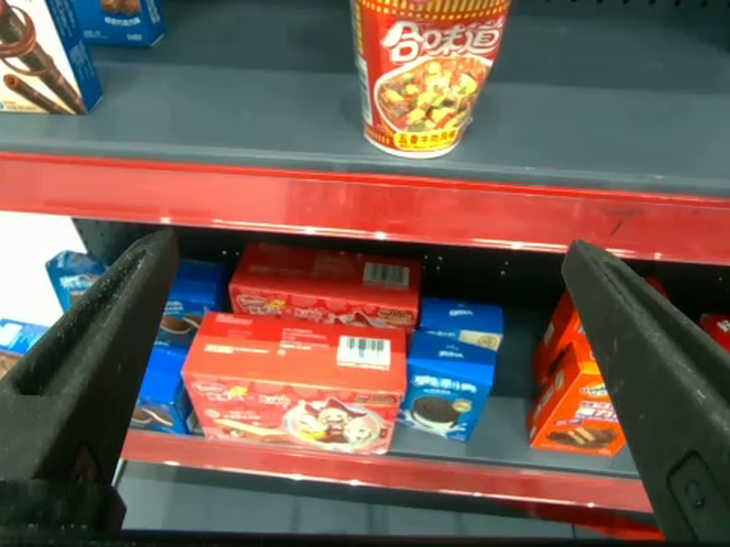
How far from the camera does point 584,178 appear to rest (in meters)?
0.317

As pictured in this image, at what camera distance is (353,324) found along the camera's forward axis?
60.3cm

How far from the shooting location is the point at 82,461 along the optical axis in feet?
0.254

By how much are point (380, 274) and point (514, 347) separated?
234 millimetres

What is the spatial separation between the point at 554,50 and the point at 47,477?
1.585 feet

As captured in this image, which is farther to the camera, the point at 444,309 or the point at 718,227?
the point at 444,309

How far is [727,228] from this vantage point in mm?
319

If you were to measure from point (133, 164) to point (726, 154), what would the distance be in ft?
1.281

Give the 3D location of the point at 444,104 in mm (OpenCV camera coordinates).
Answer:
(47, -101, 302)

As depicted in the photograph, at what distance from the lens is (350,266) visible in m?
0.621

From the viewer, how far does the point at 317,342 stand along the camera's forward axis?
0.541m

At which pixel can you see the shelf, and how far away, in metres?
(148,164), 0.323 metres

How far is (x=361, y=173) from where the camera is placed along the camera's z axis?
0.318 meters

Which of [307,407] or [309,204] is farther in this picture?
[307,407]

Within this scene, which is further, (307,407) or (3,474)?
(307,407)

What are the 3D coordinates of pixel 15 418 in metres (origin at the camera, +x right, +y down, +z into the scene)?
(-0.052, 0.022, 0.071)

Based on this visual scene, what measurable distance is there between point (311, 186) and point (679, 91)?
302 mm

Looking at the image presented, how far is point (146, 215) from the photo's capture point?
0.338 meters
